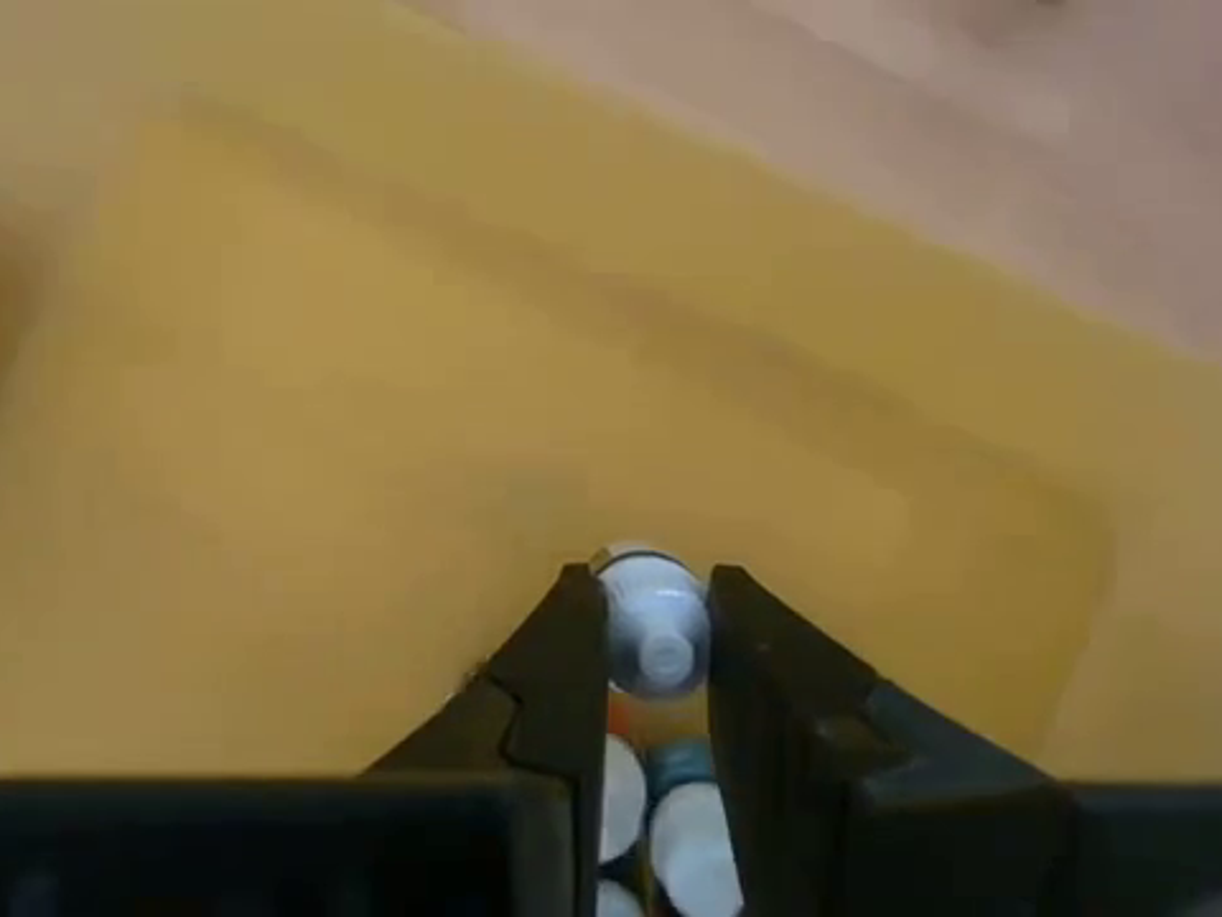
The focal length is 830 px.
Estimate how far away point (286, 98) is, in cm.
17.2
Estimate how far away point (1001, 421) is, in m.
0.173
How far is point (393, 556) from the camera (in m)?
0.173
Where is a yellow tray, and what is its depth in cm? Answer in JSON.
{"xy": [286, 434], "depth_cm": 17.3}
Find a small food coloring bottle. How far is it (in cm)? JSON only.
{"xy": [653, 620], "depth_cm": 9.5}
